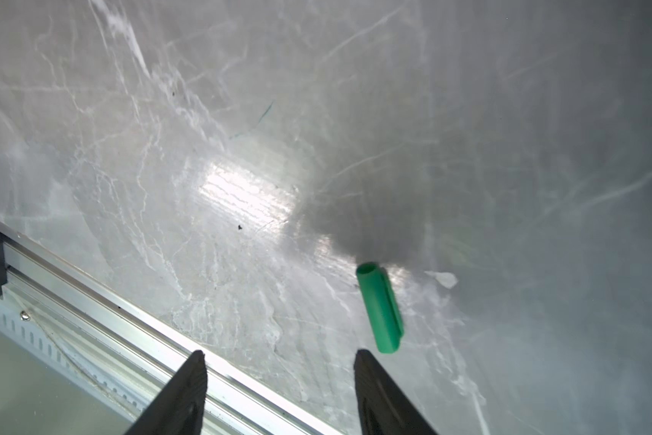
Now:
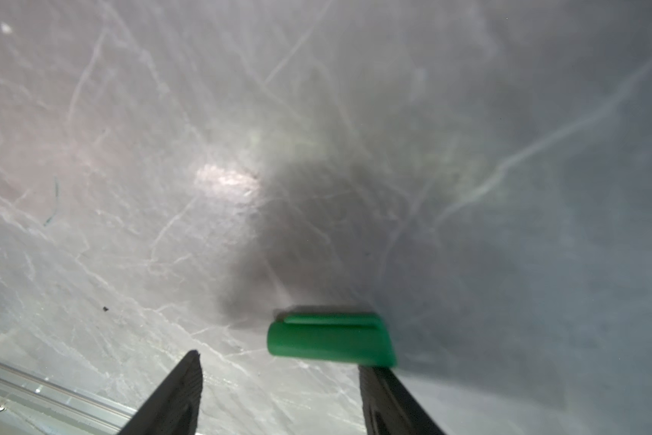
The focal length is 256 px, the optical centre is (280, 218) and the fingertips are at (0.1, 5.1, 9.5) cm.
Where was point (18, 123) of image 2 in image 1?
[271, 50]
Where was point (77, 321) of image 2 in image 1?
[197, 234]
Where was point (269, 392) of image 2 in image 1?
[360, 336]
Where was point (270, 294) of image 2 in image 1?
[417, 242]
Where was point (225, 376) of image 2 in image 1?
[324, 314]
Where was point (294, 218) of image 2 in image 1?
[474, 181]
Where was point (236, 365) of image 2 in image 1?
[343, 304]
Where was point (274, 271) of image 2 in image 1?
[432, 221]
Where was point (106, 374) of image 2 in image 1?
[188, 295]
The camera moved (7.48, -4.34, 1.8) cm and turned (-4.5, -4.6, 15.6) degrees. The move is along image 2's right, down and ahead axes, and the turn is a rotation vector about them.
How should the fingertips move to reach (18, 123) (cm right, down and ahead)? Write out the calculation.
In image 1: (271, 50)
Lens distortion: small
Corrected for the turn = (271, 50) rotated by (4.5, 4.6, -15.6) degrees = (241, 28)
Shift in x = 241 - 18 = 223 px
Pixels from centre = 241 - 280 = -39 px
Depth = (focal length × move right - pixels from centre × move ahead) / shift = (256 × 7.48 - (-39) × 1.8) / 223 = (1914.88 - (-70.2)) / 223 = 1985.08 / 223 = 8.9 cm
Right of the camera ≈ -9.1 cm
Down from the camera ≈ -3.1 cm
Offset = (right, down, depth) - fingertips = (-9.1, -3.1, 8.9) - (0.1, 5.1, 9.5) = (-9.2, -8.2, -0.6) cm
Between the fingers? no
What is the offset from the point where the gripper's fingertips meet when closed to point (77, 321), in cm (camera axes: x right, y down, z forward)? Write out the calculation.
In image 1: (197, 234)
Lens distortion: small
Corrected for the turn = (197, 234) rotated by (4.5, 4.6, -15.6) degrees = (224, 232)
Shift in x = 224 - 77 = 147 px
Pixels from centre = 224 - 280 = -56 px
Depth = (focal length × move right - pixels from centre × move ahead) / shift = (256 × 7.48 - (-56) × 1.8) / 147 = (1914.88 - (-100.8)) / 147 = 2015.68 / 147 = 13.7 cm
Right of the camera ≈ -10.9 cm
Down from the camera ≈ 5.1 cm
Offset = (right, down, depth) - fingertips = (-10.9, 5.1, 13.7) - (0.1, 5.1, 9.5) = (-11.0, 0.0, 4.2) cm
Between the fingers? no
